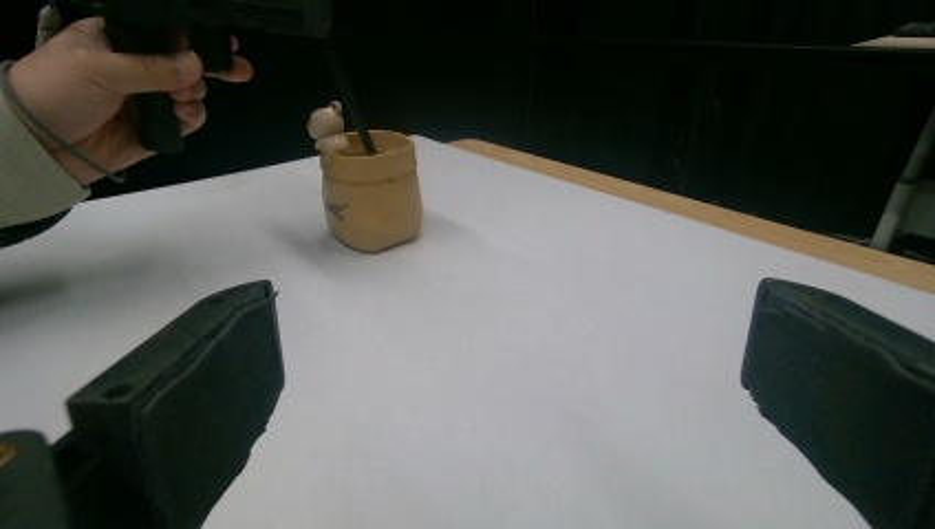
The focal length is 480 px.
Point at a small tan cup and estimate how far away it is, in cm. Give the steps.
Location: (371, 197)
Opposite edges: (365, 151), (378, 249)
Size in pixels = sqrt((378 - 365)**2 + (249 - 151)**2) = 99 px
Real size ~ 7.4 cm
Distance = focal length * real size / size in pixels = 480 * 7.4 / 99 = 35.9 cm
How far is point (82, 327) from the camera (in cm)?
28.9
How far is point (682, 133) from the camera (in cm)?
144.2
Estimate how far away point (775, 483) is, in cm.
18.6
